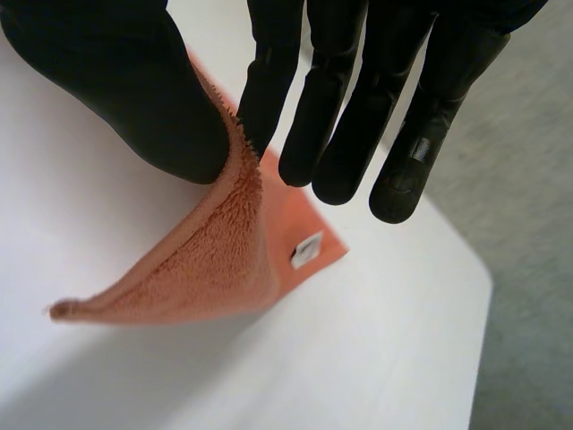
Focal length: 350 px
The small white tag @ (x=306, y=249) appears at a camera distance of forty-five centimetres.
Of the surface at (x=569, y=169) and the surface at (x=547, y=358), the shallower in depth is the surface at (x=569, y=169).
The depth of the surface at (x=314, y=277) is forty-three centimetres.
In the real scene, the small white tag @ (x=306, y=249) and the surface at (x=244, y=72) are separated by thirty-four centimetres, point to point.
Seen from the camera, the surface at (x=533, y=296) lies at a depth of seventy-one centimetres.
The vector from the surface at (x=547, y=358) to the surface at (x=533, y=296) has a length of fifteen centimetres.
